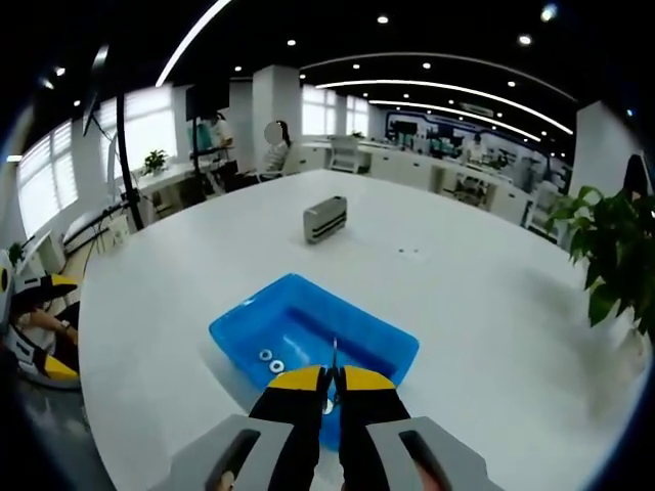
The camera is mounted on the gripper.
farther from lens, the blue container seen at x=308, y=331 or the spot at x=307, y=106:
The spot at x=307, y=106.
deeper object, the white table seen at x=185, y=266 vs the spot at x=164, y=180:
The spot at x=164, y=180.
line length the white table seen at x=185, y=266 to the blue container seen at x=308, y=331:
0.28 m.
